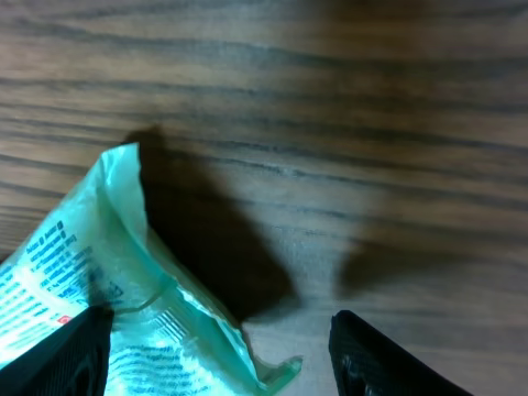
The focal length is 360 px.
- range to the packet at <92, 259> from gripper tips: 3.9 centimeters.
